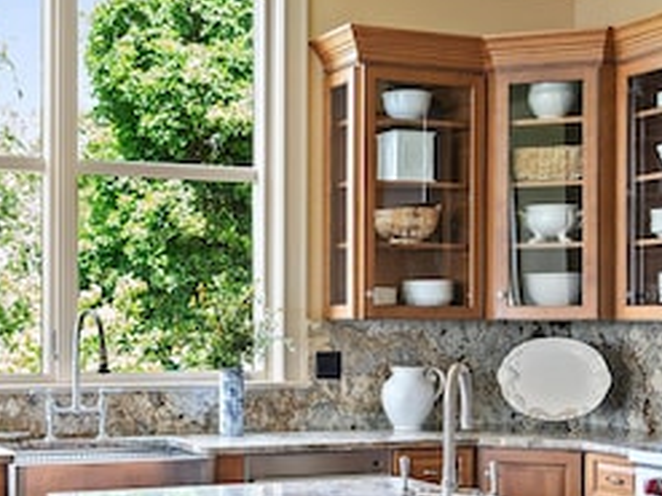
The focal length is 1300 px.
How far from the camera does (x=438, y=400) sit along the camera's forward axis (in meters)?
5.58

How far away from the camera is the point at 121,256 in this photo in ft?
17.0

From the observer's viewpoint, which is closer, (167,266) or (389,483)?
(389,483)

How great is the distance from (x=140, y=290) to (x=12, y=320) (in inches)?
21.5

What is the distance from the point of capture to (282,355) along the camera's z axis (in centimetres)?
537

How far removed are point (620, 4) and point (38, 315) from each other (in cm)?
286

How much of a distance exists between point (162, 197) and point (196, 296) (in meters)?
0.43

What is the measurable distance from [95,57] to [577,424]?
2.50 meters

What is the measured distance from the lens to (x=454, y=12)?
583 centimetres

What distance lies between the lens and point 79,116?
16.7 ft

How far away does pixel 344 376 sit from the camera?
548 cm

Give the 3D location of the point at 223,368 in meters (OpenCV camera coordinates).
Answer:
(-0.43, 0.48, 5.15)

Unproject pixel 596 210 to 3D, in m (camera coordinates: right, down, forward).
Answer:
(1.04, -0.14, 5.19)

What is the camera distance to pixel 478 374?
5725 millimetres

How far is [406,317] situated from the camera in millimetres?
5312

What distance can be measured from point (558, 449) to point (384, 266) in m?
1.04

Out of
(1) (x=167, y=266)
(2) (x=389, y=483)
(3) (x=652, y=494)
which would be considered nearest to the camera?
(2) (x=389, y=483)

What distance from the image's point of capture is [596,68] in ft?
17.2

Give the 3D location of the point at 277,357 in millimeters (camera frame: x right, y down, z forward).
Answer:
(-223, 457, 5369)

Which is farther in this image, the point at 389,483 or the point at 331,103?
the point at 331,103

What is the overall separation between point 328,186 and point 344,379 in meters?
0.82

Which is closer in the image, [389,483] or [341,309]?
[389,483]

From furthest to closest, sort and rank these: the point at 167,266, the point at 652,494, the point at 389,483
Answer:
the point at 167,266
the point at 652,494
the point at 389,483
